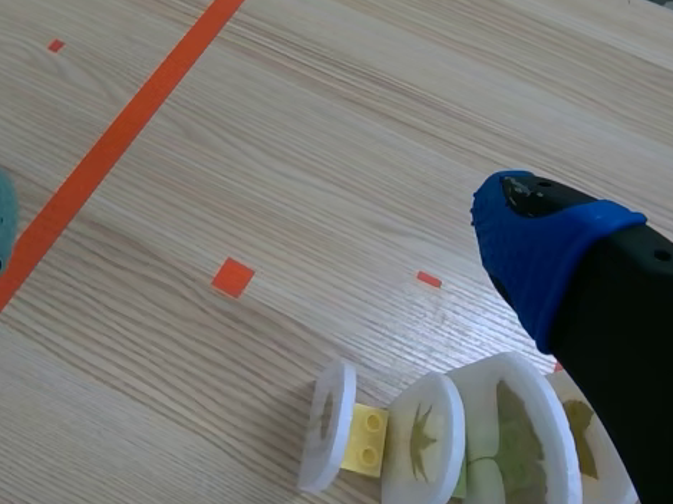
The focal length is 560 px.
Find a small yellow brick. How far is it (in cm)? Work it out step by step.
Location: (368, 437)
Endpoints: (359, 473), (374, 406)
Apparent span = √((374 − 359)² + (473 − 406)²) = 69 px
True span ≈ 3.4 cm
Depth = focal length × true span / apparent span = 560 × 3.4 / 69 = 27.6 cm
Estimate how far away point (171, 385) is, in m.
0.307
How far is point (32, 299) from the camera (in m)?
0.321
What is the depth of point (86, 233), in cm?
34.3
